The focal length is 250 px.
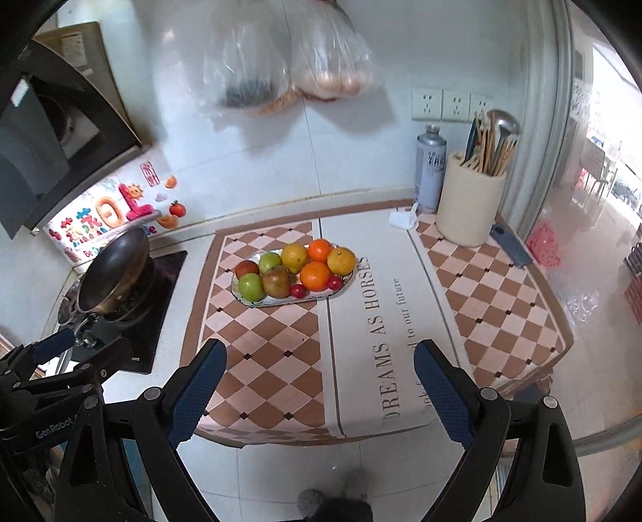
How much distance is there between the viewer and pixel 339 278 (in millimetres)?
488

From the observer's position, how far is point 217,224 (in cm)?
71.2

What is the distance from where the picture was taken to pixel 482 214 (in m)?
0.46

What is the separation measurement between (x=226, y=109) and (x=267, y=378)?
0.51 meters

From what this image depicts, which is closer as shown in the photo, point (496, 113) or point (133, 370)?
point (496, 113)

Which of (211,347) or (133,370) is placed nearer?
(211,347)

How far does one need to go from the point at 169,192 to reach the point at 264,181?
0.978 ft

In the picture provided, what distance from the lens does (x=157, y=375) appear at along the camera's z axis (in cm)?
43.7

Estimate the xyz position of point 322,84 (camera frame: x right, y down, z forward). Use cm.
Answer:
(0.5, -35.5, 36.8)

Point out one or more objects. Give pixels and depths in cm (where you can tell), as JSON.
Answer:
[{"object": "oval glass plate", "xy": [245, 299]}, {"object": "crumpled tissue", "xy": [403, 219], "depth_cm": 62.1}, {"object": "spray can", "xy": [430, 173], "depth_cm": 54.6}, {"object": "utensil holder", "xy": [472, 201], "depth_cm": 44.9}]

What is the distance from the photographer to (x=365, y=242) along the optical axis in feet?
1.98

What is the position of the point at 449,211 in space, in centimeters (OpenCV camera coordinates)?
(30.9, -14.5, 52.0)

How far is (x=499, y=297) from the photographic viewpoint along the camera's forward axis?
17.12 inches

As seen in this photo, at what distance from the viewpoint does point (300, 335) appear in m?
0.47

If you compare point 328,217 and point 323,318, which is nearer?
point 323,318

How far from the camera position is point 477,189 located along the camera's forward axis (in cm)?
42.2

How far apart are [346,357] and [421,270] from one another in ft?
0.84

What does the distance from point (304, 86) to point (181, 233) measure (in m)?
0.59
